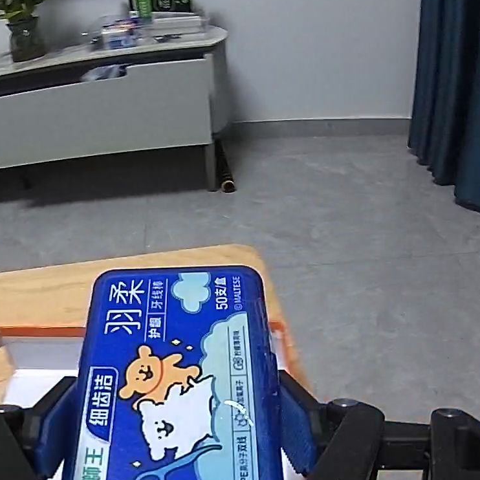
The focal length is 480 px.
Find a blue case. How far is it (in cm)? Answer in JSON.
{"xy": [176, 424], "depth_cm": 11.4}
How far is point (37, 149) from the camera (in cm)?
126.3
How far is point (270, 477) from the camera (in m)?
0.10
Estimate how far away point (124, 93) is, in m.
1.17
